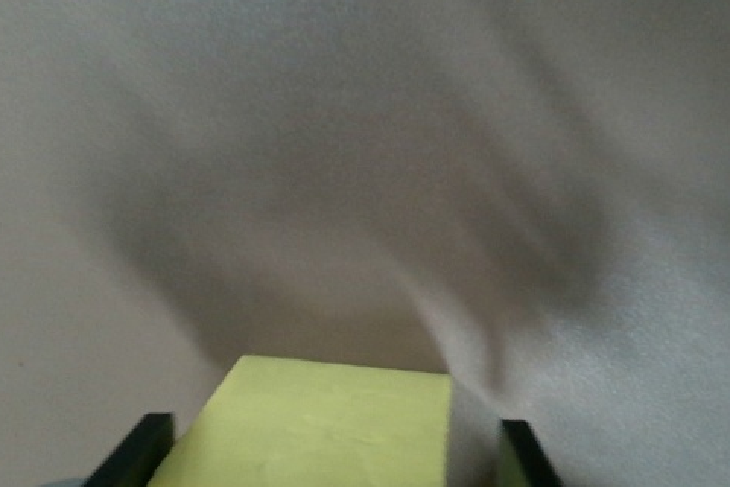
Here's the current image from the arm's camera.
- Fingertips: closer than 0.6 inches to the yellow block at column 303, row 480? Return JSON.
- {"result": false}
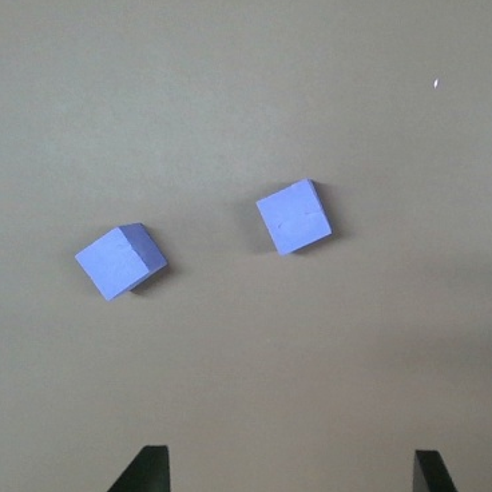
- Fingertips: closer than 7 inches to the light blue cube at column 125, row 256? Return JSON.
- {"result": false}
